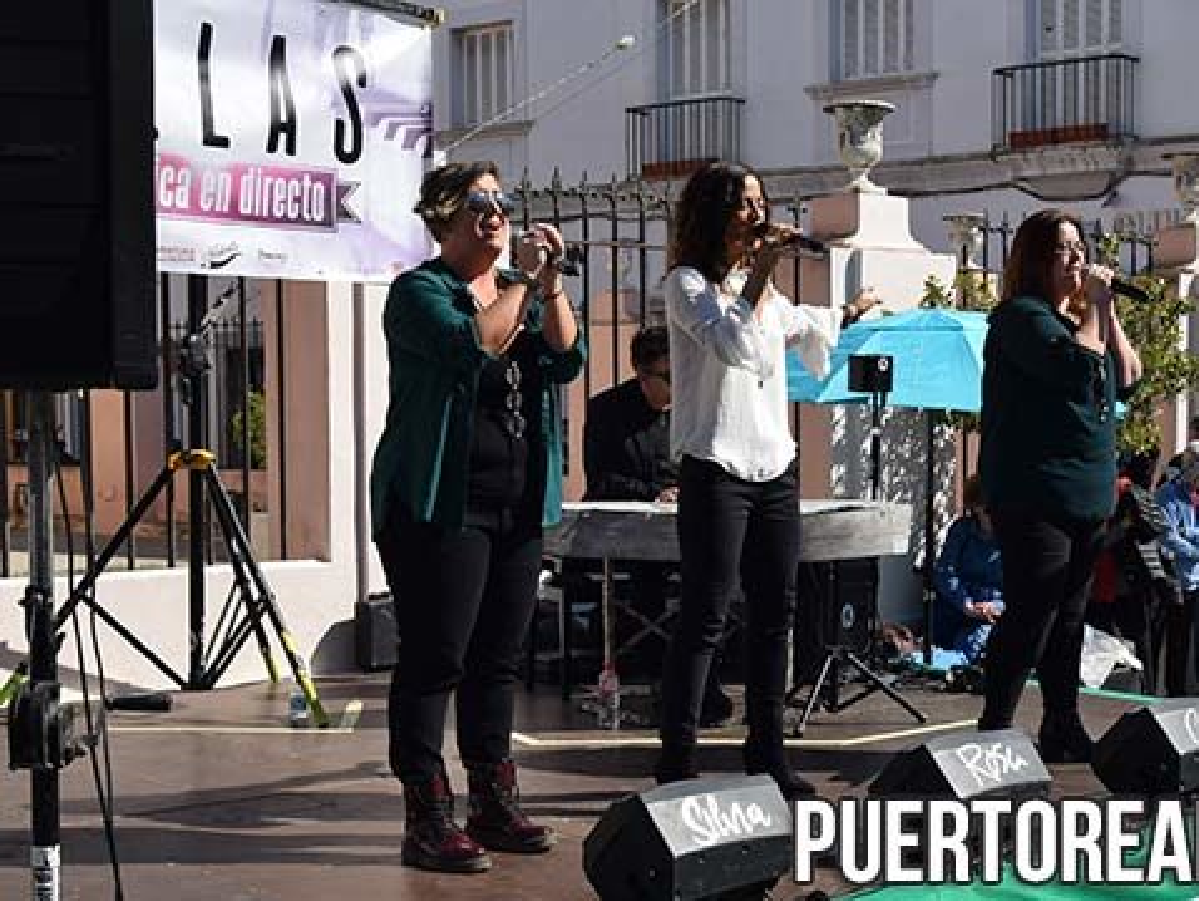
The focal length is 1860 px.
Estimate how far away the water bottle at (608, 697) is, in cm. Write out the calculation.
Edge pixels: (607, 664), (609, 729)
Actual span: about 21.7 cm
Span in the image = sqrt((609 - 607)^2 + (729 - 664)^2) = 65 px
Depth = focal length * actual span / span in the image = 1860 * 21.7 / 65 = 621.0 cm
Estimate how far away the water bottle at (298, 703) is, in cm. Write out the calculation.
Edge pixels: (296, 685), (296, 727)
Actual span: about 14.4 cm
Span in the image = 727 - 685 = 42 px
Depth = focal length * actual span / span in the image = 1860 * 14.4 / 42 = 637.7 cm
